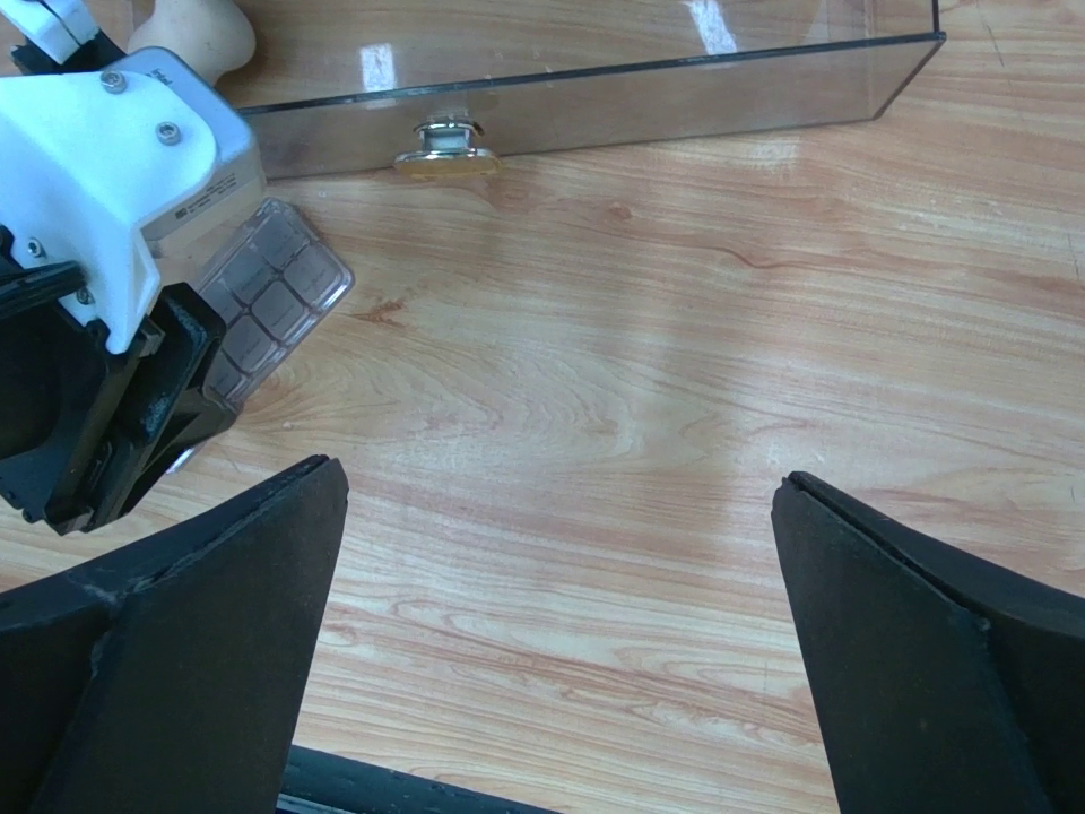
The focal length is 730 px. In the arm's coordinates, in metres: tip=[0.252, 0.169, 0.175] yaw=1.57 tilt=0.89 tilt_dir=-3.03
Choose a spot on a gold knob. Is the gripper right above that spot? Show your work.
Gold knob: pixel (446, 146)
Going straight down, the gripper lands at: (615, 446)
Gap right in the picture ~ -0.058 m
Gap up in the picture ~ 0.112 m
Picture right, in the arm's axes = (cos(yaw), sin(yaw)) = (cos(1.57), sin(1.57)) = (0.001, 1.000)
Picture up, in the arm's axes = (-sin(yaw), cos(yaw)) = (-1.000, 0.001)
Move = gap right * picture right + gap up * picture up = -0.058 * (0.001, 1.000) + 0.112 * (-1.000, 0.001) = (-0.112, -0.058) m
Goal = tip + move = (0.252, 0.169) + (-0.112, -0.058) = (0.140, 0.111) m
Length of the move = sqrt((-0.112)**2 + (-0.058)**2) = 0.126 m
Lined up (within 0.02 m)? 0.126 >= 0.02, so no
